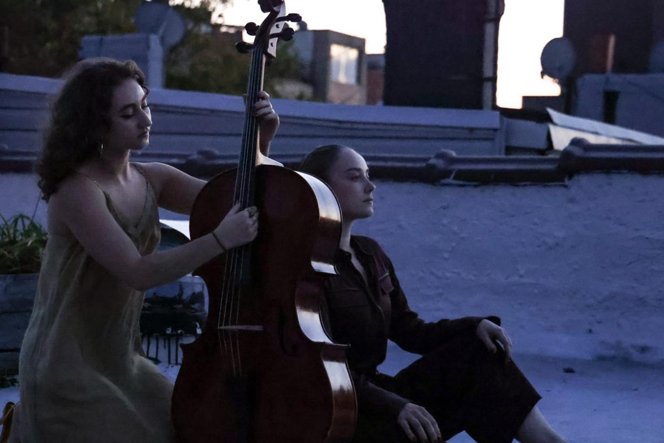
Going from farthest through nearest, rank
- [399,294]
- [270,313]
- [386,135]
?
[386,135], [399,294], [270,313]

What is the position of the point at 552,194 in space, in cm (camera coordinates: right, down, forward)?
(138, -17, 836)

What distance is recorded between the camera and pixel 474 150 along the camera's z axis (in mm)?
13007

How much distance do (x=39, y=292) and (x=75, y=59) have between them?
101 feet

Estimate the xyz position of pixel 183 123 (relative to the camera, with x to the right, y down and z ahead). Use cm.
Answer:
(-147, -97, 1296)

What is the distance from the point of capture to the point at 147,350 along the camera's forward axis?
18.6ft

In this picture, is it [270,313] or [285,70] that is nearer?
[270,313]

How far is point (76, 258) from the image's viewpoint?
163 inches

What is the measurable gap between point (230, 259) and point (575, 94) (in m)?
18.1

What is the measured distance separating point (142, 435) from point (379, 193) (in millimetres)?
4971

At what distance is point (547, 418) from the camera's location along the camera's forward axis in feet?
19.9

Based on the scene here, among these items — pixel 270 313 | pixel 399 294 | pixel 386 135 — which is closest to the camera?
pixel 270 313

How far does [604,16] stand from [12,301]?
33.2 metres

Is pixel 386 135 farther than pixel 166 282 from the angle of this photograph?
Yes

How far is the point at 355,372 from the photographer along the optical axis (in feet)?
14.6

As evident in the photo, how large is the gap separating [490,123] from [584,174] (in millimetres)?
4734

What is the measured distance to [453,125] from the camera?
509 inches

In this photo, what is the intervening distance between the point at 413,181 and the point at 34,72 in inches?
937

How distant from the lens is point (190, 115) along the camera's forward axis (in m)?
13.0

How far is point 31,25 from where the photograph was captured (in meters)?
34.4

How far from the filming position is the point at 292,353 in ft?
12.4

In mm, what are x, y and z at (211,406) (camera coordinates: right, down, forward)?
(-356, 549, 3909)
